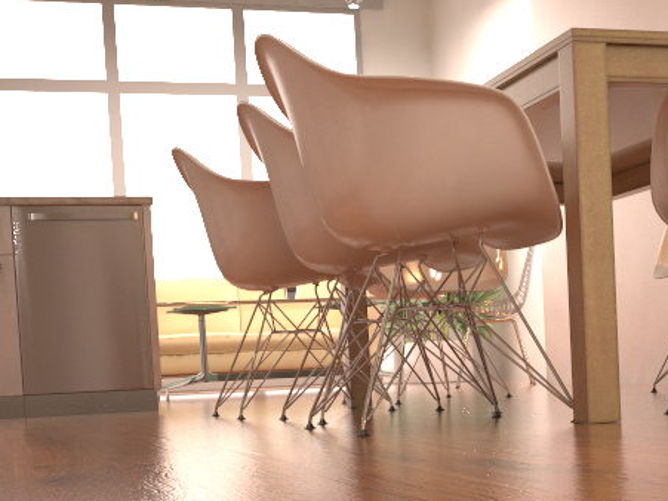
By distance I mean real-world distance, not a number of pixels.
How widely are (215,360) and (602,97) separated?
6.44 m

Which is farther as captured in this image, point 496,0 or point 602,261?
point 496,0

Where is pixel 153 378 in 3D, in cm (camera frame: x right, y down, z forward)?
(-81, 58, 593)

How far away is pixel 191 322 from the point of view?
9.50 m

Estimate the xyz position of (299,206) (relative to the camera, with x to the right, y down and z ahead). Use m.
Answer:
(-0.09, -0.11, 3.52)

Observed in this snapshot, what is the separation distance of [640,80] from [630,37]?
0.29ft

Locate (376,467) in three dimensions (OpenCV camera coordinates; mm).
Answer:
(58, 299, 1795)

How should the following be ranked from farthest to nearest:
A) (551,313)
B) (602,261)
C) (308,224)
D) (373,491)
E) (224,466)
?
(551,313), (308,224), (602,261), (224,466), (373,491)

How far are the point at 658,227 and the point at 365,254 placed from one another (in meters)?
2.84

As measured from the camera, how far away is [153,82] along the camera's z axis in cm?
1091

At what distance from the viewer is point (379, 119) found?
275 cm

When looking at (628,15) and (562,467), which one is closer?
(562,467)

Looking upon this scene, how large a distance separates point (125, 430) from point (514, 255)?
6.35 metres

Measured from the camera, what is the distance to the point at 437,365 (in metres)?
9.57

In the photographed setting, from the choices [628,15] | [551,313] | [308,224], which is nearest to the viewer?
[308,224]

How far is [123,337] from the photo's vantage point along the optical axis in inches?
220

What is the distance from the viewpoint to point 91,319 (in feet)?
18.2

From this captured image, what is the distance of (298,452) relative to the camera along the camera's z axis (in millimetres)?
2221

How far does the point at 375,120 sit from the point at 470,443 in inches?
32.0

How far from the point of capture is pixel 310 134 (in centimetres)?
289

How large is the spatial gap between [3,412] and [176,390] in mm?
5266

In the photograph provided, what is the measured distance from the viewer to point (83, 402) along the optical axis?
5536 millimetres

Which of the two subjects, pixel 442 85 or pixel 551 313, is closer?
pixel 442 85
